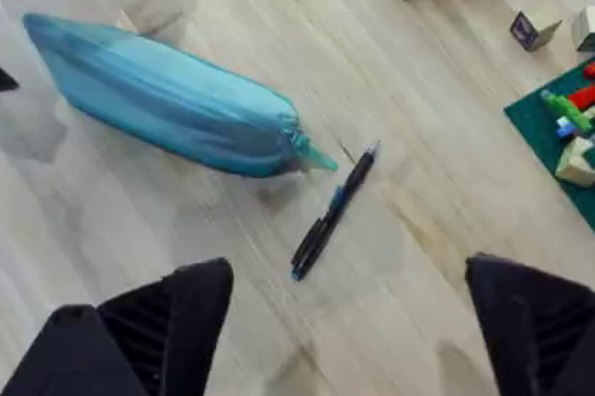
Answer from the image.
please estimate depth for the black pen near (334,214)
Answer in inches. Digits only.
17.7
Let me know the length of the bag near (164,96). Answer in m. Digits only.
0.272
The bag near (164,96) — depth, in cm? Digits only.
38.6
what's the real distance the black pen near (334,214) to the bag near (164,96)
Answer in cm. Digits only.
16.4
